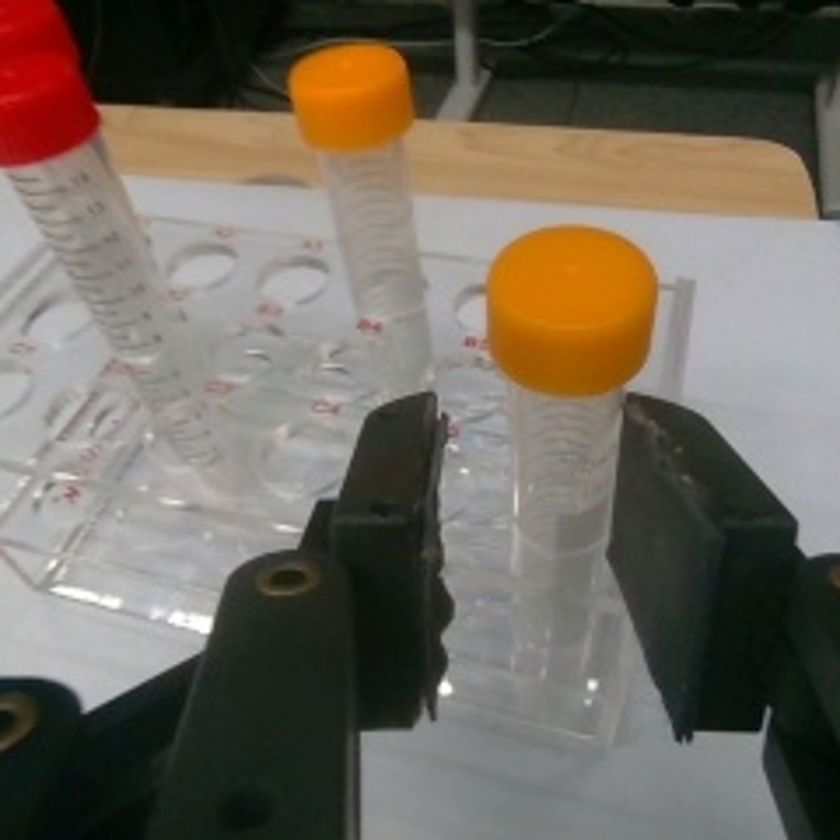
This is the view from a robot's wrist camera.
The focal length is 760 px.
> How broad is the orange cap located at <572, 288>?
19mm.
